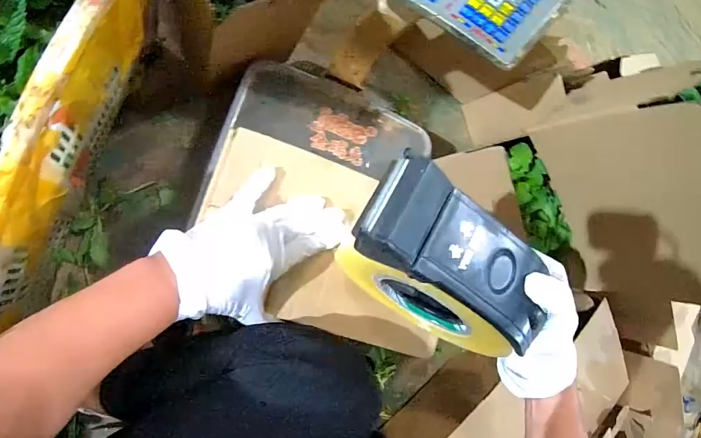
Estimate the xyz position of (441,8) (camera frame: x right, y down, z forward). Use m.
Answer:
(0.105, -0.231, 0.413)

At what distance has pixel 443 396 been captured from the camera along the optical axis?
0.655m

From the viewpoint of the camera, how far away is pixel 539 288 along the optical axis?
25.7 centimetres

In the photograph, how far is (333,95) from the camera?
58.5 cm

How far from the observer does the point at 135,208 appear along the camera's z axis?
0.548 m

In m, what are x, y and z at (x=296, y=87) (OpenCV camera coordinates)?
(-0.069, -0.185, 0.569)

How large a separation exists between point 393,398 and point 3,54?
73.1 centimetres

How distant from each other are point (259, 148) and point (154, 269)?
144 millimetres

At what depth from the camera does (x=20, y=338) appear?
0.184 m

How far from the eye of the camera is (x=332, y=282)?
0.379 m

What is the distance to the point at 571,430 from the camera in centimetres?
26.7

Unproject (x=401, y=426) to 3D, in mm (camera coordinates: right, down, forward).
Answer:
(97, 344, 651)

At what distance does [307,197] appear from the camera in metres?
0.378

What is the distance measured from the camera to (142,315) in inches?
9.84

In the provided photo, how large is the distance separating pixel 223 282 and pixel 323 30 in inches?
21.25
